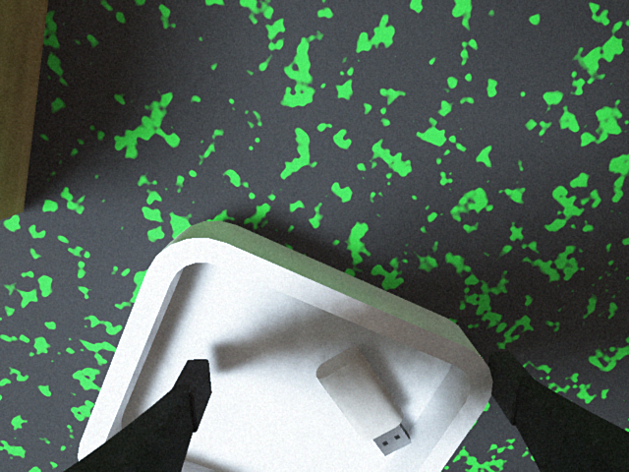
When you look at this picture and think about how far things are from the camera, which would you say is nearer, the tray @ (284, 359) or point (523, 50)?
point (523, 50)
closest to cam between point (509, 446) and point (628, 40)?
point (628, 40)
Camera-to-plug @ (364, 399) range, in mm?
148
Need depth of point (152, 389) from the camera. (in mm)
156
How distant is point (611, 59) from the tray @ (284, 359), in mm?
148
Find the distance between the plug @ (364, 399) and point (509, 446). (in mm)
75
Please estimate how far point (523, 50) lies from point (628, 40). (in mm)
33
